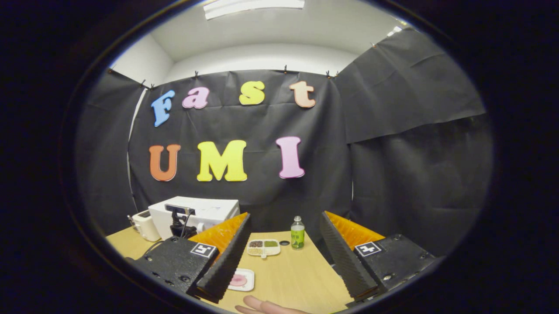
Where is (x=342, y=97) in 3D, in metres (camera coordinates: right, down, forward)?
(0.488, -0.559, 0.929)

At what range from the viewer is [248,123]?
0.90 meters

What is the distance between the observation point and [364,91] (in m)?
0.70

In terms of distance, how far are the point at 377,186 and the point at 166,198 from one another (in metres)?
1.45

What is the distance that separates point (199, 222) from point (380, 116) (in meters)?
1.07

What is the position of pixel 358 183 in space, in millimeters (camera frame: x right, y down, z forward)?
(508, 181, 801)

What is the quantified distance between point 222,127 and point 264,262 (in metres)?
0.92

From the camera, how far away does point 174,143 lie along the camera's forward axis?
792mm

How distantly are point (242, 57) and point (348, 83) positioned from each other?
0.98 m

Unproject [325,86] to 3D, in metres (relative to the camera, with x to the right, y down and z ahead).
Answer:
(0.373, -0.693, 0.969)

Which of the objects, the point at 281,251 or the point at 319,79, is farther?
the point at 319,79

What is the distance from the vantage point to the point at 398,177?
515 millimetres

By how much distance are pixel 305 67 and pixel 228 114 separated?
90.9 centimetres

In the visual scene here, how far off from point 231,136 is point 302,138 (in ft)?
1.55

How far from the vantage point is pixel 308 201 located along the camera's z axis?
0.87m

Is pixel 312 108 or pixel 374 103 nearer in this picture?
pixel 374 103

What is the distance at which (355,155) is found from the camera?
836 mm

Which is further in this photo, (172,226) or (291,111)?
(291,111)

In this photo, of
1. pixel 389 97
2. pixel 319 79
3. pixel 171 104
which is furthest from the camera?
pixel 319 79

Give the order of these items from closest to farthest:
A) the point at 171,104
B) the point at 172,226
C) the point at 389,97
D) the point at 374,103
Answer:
the point at 172,226, the point at 389,97, the point at 374,103, the point at 171,104

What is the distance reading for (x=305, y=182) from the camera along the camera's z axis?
0.88m

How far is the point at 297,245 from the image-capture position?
1.718ft

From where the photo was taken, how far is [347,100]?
871 mm
